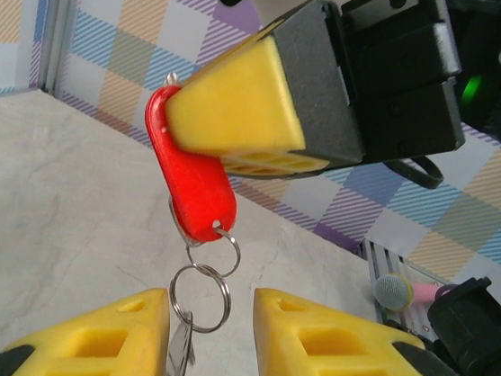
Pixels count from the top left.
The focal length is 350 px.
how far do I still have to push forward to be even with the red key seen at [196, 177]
Close to 2.5 cm.

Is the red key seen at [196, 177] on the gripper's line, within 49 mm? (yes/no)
Yes

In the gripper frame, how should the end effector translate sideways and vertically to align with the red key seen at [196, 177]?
The gripper should go 0.4 cm left and 2.6 cm up.

